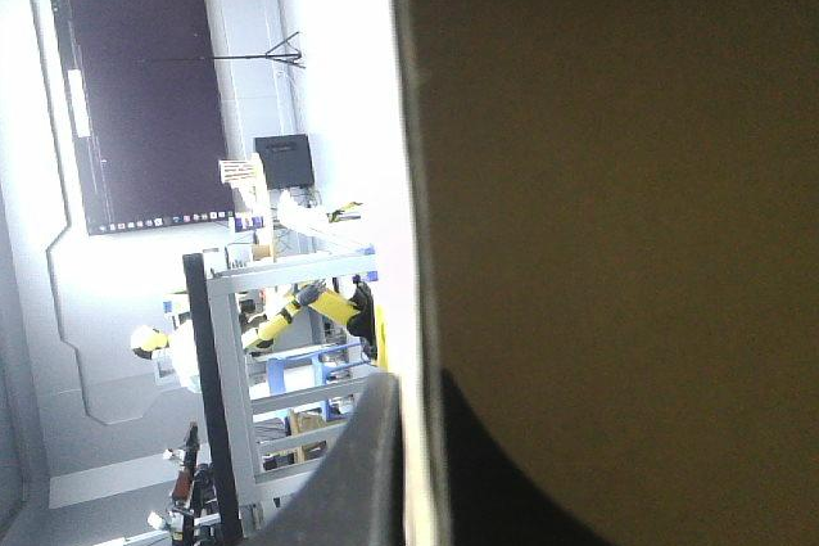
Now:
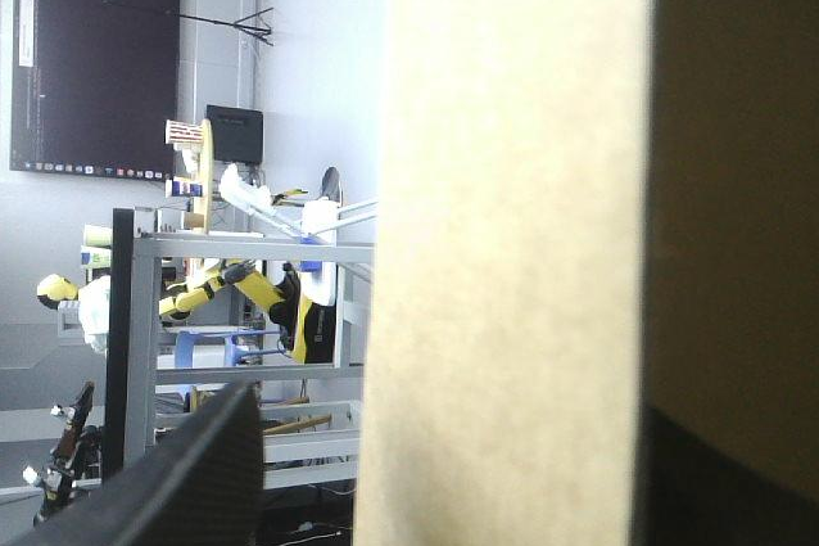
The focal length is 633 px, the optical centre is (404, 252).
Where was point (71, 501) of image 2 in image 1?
[196, 539]
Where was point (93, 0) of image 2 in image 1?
[132, 62]
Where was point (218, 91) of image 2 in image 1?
[263, 123]
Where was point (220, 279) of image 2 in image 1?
[295, 303]
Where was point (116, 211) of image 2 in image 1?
[185, 257]
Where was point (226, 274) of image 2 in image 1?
[300, 297]
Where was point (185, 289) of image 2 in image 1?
[265, 318]
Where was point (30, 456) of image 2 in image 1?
[153, 500]
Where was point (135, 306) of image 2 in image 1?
[219, 344]
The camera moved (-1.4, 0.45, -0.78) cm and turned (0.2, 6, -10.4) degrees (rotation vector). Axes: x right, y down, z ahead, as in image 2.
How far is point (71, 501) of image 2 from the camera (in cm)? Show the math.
Match in image 1: (196, 539)
Lens distortion: small
Without the rotation = (196, 539) rotated by (-0.2, -6, 10.4) degrees = (68, 504)
Shift in x = 68 - 71 = -3 px, too small to triangulate
Depth by eye ~ 216.6 cm
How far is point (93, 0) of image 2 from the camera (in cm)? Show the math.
Match in image 1: (132, 62)
Lens distortion: small
Without the rotation = (132, 62) rotated by (-0.2, -6, 10.4) degrees = (92, 1)
Shift in x = 92 - 93 = -1 px, too small to triangulate
Depth by eye ~ 571.3 cm
